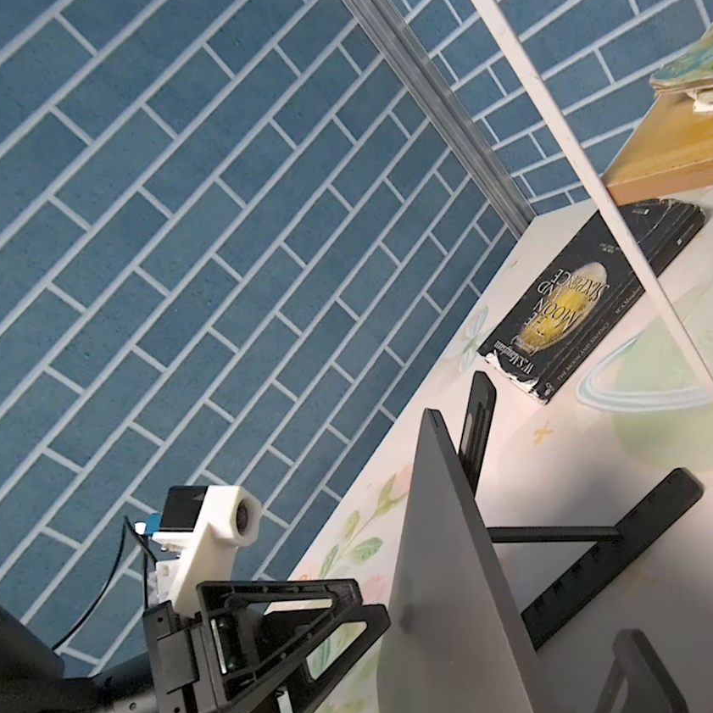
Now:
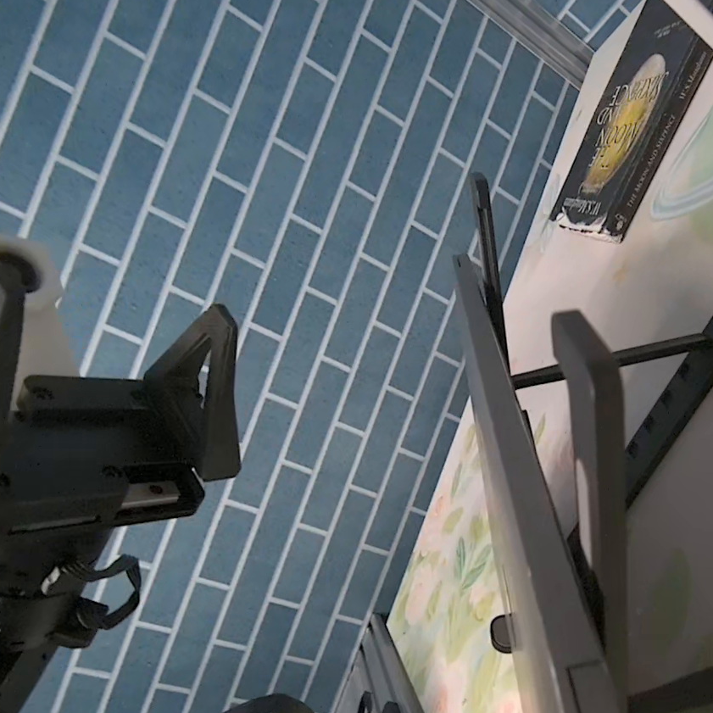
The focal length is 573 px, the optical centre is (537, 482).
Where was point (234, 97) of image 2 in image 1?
[184, 126]
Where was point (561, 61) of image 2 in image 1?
[504, 206]
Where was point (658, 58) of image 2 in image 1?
[599, 267]
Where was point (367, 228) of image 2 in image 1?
[290, 290]
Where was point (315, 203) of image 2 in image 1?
[242, 251]
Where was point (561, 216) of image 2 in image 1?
[492, 357]
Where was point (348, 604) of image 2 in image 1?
hidden
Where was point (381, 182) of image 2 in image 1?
[315, 253]
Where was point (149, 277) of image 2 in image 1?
[26, 266]
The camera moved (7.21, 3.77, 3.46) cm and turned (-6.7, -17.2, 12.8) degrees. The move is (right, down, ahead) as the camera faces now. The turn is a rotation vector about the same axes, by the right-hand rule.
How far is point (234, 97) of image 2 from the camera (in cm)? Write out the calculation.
In image 1: (184, 126)
Lens distortion: small, but non-square pixels can throw off triangulation
Depth by eye ≈ 62.9 cm
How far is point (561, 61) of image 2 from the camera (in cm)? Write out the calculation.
In image 1: (504, 206)
Lens distortion: small, but non-square pixels can throw off triangulation
Depth by eye ≈ 75.3 cm
